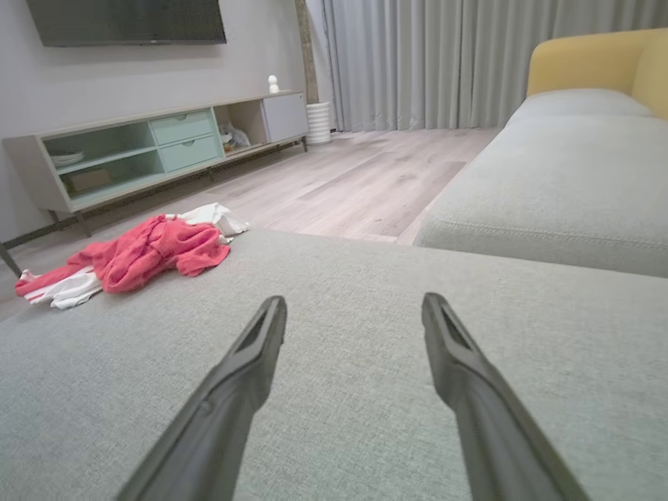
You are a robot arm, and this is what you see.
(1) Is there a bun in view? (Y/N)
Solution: N
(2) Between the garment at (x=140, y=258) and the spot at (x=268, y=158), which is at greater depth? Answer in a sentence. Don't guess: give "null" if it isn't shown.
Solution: The spot at (x=268, y=158) is the farther one.
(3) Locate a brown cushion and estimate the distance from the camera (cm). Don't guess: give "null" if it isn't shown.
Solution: null
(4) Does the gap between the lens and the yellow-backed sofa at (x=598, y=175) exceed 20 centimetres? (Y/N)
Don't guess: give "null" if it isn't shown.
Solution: Y
